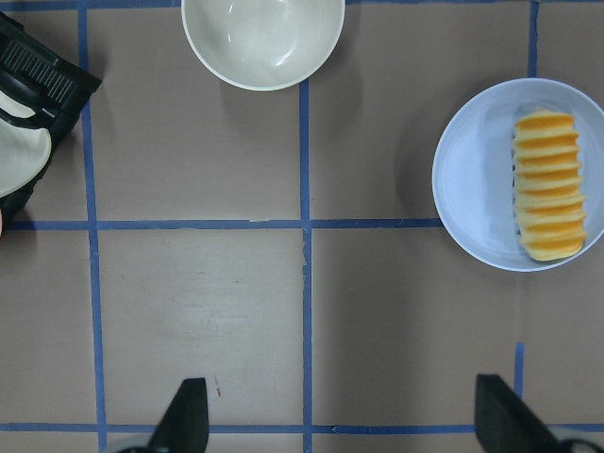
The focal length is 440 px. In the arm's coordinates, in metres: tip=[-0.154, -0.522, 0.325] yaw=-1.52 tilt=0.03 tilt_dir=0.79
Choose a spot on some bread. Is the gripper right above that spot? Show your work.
Bread: at (548, 197)
Going straight down, the gripper lands at: (322, 255)
Error right in the image ≈ 0.223 m
Error up in the image ≈ 0.063 m
Image right, in the arm's axes = (cos(yaw), sin(yaw)) = (cos(-1.52), sin(-1.52)) = (0.051, -0.999)
Image up, in the arm's axes = (-sin(yaw), cos(yaw)) = (0.999, 0.051)
Move = error right × image right + error up × image up = 0.223 × (0.051, -0.999) + 0.063 × (0.999, 0.051) = (0.074, -0.220) m
Target = tip + move = (-0.154, -0.522) + (0.074, -0.220) = (-0.080, -0.742) m
Distance to move = √(0.074² + (-0.220)²) = 0.232 m
Lined up (within 0.02 m)? 0.232 ≥ 0.02, so no
